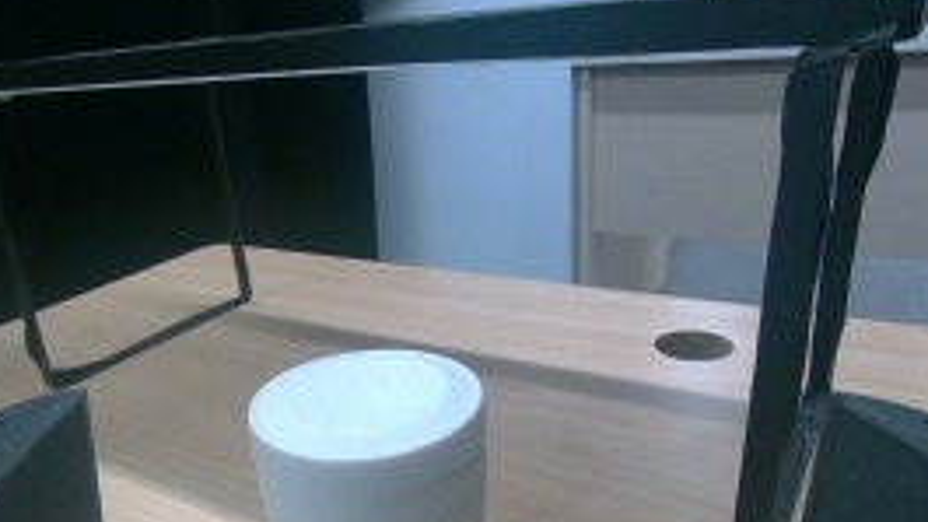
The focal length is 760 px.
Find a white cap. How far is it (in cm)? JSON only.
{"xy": [369, 418], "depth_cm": 20.7}
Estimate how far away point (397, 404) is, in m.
0.21
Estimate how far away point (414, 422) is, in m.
0.20
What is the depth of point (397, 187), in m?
2.17
